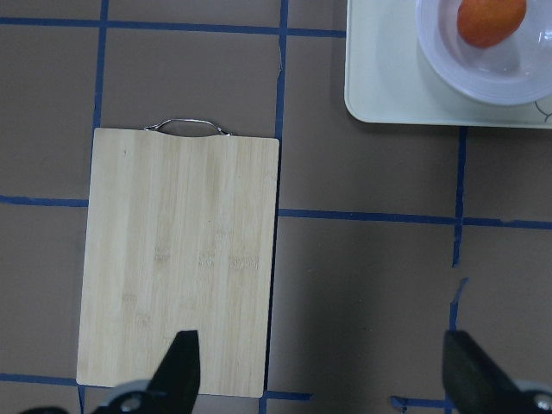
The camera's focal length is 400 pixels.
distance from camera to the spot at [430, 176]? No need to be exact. around 52 cm
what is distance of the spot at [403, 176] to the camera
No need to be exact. around 52 cm
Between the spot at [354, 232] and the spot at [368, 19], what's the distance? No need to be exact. around 28 cm
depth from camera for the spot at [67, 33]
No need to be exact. around 53 cm
